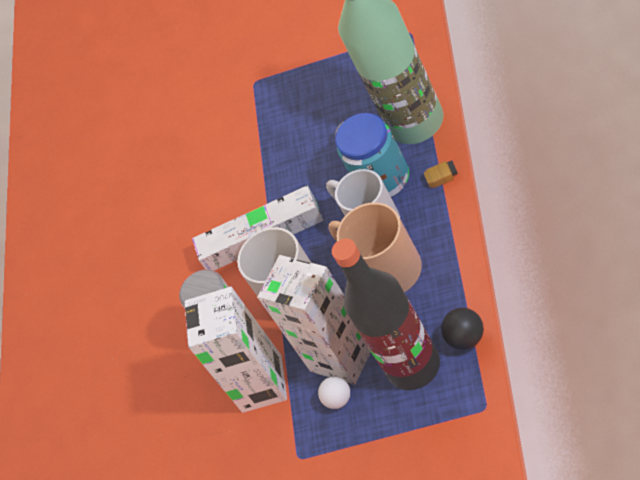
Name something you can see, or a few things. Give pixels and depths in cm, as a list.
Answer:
- ball (334, 392): 212.4 cm
- bottle (386, 321): 198.9 cm

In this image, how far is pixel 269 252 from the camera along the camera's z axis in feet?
7.41

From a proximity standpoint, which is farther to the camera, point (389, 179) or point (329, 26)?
point (329, 26)

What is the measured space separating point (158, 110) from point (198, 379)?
1.690 ft

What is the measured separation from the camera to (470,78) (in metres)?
3.17

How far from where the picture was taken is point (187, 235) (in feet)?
7.89

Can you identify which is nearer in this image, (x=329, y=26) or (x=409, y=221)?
(x=409, y=221)

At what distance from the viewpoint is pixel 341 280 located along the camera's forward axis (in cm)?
226.6

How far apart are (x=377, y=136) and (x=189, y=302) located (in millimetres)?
368

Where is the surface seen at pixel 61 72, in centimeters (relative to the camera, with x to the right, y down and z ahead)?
(-43.5, -28.2, 268.3)

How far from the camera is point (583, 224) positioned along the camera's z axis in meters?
2.90

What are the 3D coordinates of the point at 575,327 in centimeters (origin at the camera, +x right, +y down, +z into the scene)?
(44.8, 15.3, 279.5)

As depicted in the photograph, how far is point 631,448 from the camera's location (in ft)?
8.66

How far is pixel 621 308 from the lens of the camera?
278.5cm

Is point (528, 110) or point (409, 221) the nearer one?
point (409, 221)

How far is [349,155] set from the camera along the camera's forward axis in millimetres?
2234

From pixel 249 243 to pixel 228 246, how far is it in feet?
0.33

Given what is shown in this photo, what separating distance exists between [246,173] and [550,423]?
2.329 feet
